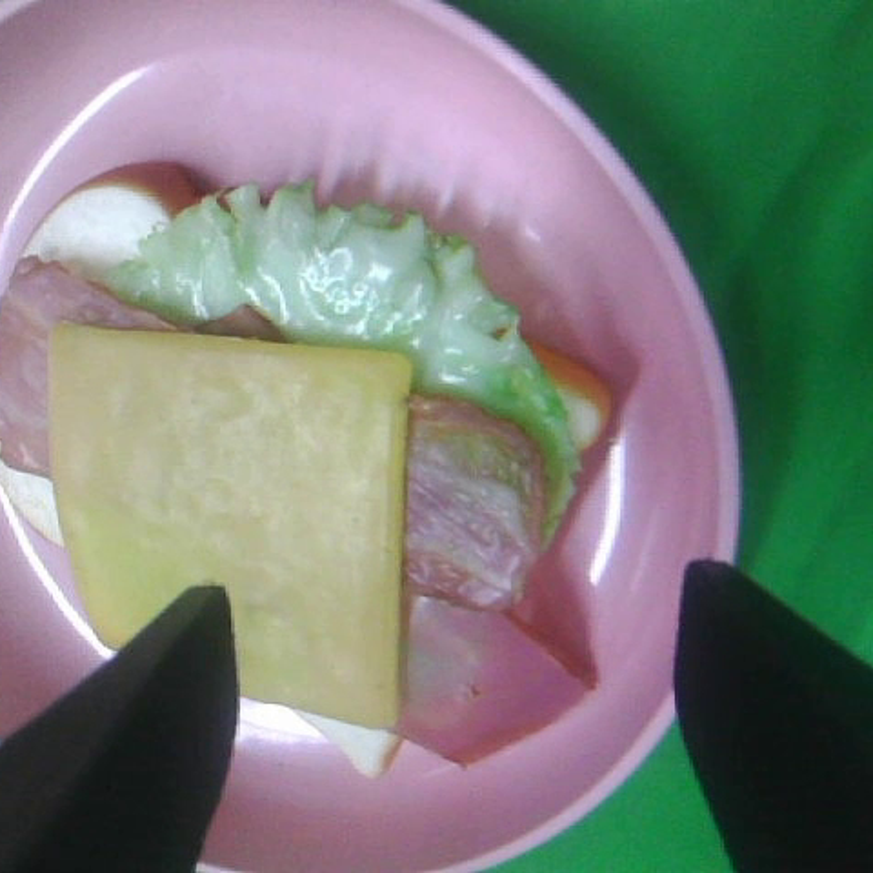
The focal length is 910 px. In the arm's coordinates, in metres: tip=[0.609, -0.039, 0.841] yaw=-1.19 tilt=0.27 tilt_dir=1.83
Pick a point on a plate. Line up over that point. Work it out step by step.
Plate: pixel (391, 100)
Where the gripper would land: (520, 457)
Offset right in the image ≈ -0.034 m
Offset up in the image ≈ 0.066 m
Image right, in the arm's axes = (cos(yaw), sin(yaw)) = (cos(-1.19), sin(-1.19)) = (0.372, -0.928)
Image up, in the arm's axes = (-sin(yaw), cos(yaw)) = (0.928, 0.372)
Move = offset right × image right + offset up × image up = -0.034 × (0.372, -0.928) + 0.066 × (0.928, 0.372) = (0.049, 0.056) m
Goal = tip + move = (0.609, -0.039) + (0.049, 0.056) = (0.658, 0.017) m
Length of the move = √(0.049² + 0.056²) = 0.074 m
Already lined up (within 0.02 m)? 0.074 ≥ 0.02, so no
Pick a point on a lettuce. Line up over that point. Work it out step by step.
Lettuce: pixel (342, 277)
Where the gripper would land: (520, 457)
Offset right in the image ≈ -0.039 m
Offset up in the image ≈ 0.033 m
Image right, in the arm's axes = (cos(yaw), sin(yaw)) = (cos(-1.19), sin(-1.19)) = (0.372, -0.928)
Image up, in the arm's axes = (-sin(yaw), cos(yaw)) = (0.928, 0.372)
Move = offset right × image right + offset up × image up = -0.039 × (0.372, -0.928) + 0.033 × (0.928, 0.372) = (0.016, 0.048) m
Goal = tip + move = (0.609, -0.039) + (0.016, 0.048) = (0.625, 0.009) m
Length of the move = √(0.016² + 0.048²) = 0.051 m
Already lined up (within 0.02 m)? 0.051 ≥ 0.02, so no
